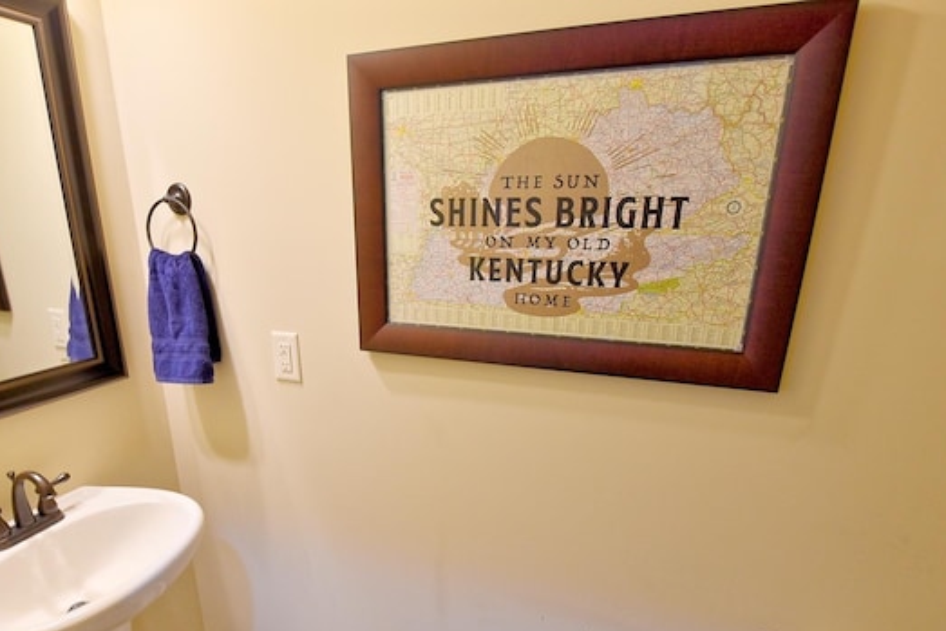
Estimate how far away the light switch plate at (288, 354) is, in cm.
128.4
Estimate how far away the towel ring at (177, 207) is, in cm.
127.1
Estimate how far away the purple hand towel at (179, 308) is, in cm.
129.5
